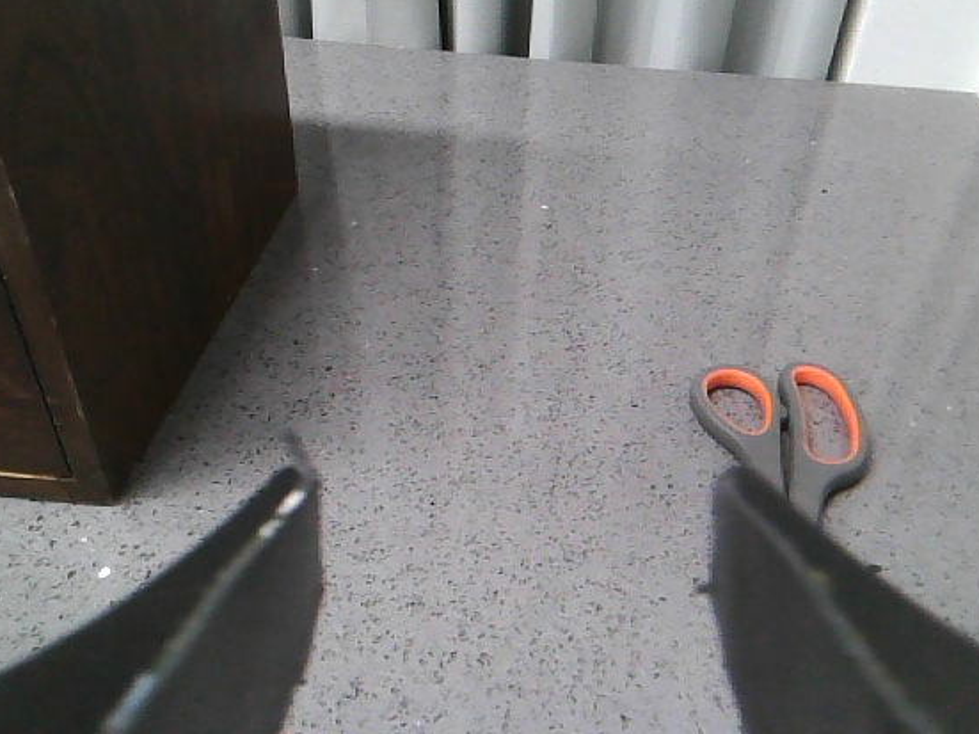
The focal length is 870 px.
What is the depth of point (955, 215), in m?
0.565
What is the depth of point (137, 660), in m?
0.070
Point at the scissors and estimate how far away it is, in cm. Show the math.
Position in the image: (779, 450)
Opposite edges: (731, 366), (855, 481)
Size in the image = √((855 − 731)² + (481 − 366)²) = 169 px
Physical size ≈ 7.6 cm
Distance = focal length × physical size ÷ size in the image = 870 × 7.6 ÷ 169 = 39.1 cm
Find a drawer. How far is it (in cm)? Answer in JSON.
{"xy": [0, 422], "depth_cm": 32.0}
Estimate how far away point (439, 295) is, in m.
0.469
